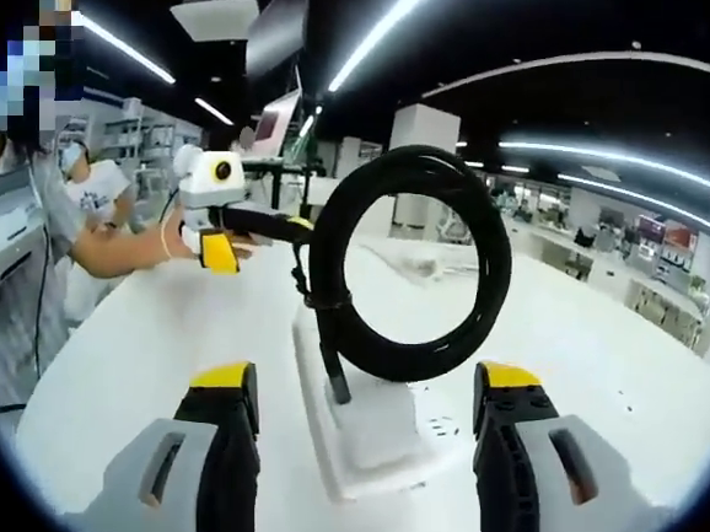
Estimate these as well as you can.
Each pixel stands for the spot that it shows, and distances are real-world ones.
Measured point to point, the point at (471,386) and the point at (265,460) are 19.1 centimetres apart.
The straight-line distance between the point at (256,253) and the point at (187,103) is 535.6 centimetres.
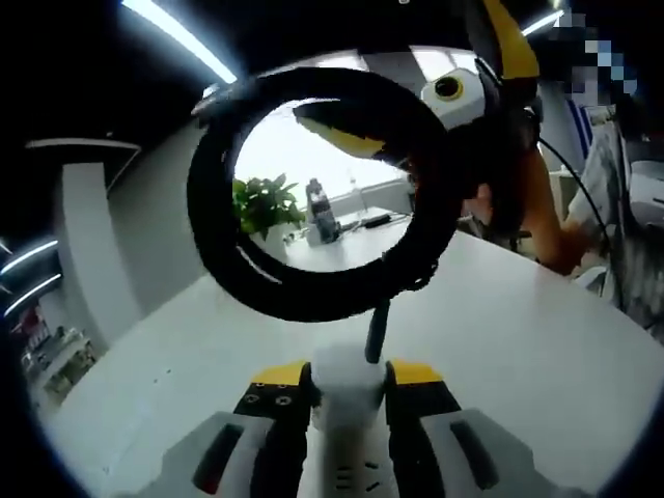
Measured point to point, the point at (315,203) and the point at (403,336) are 65.1 centimetres apart.
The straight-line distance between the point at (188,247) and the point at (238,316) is 240.8 centimetres.
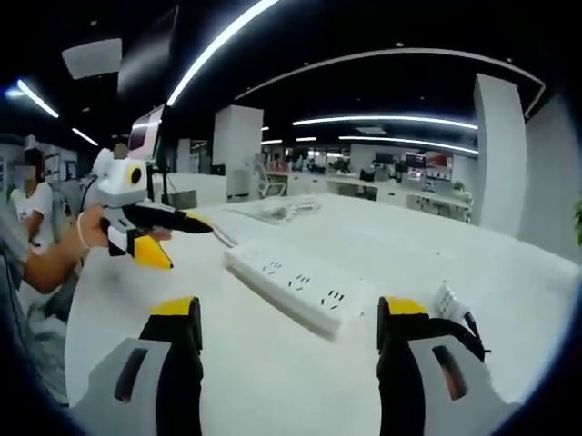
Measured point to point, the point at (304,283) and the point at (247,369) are 11.5 centimetres apart.
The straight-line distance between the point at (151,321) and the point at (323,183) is 293.1 centimetres.
